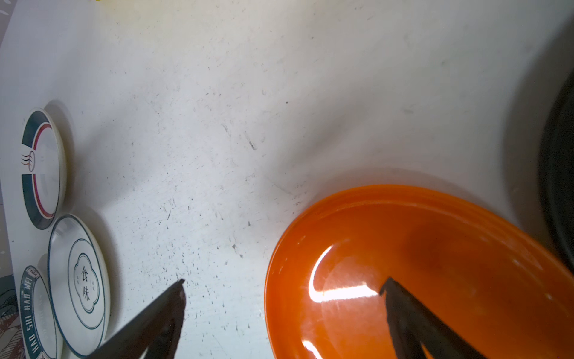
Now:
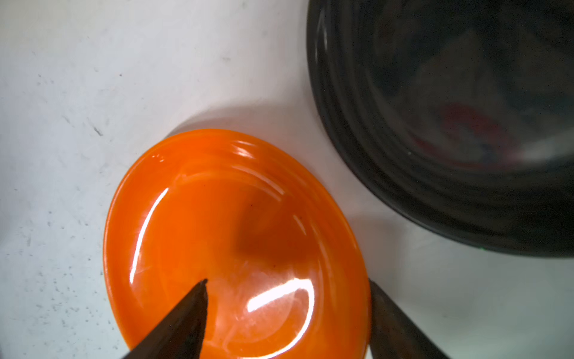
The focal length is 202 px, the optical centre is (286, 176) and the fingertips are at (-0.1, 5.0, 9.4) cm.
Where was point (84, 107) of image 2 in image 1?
[244, 122]
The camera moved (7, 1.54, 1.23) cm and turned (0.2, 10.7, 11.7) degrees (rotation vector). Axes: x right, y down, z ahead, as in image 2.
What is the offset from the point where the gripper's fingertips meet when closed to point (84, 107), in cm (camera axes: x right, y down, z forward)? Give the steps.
In image 1: (244, 122)
Lens distortion: small
Without the rotation = (244, 122) rotated by (-0.2, -10.7, -11.7) degrees = (192, 134)
Shift in x = 192 - 84 = 108 px
Pixels from centre = 192 - 286 = -94 px
Depth = (focal length × move right - pixels from centre × move ahead) / shift = (202 × 7 - (-94) × 1.23) / 108 = (1414 - (-115.62)) / 108 = 1529.62 / 108 = 14.2 cm
Right of the camera ≈ -14.3 cm
Down from the camera ≈ -4.5 cm
From the fingertips = (right, down, depth) - fingertips = (-14.3, -4.5, 14.2) - (-0.1, 5.0, 9.4) = (-14.2, -9.5, 4.8) cm
Would the fingertips close on that exact spot? no
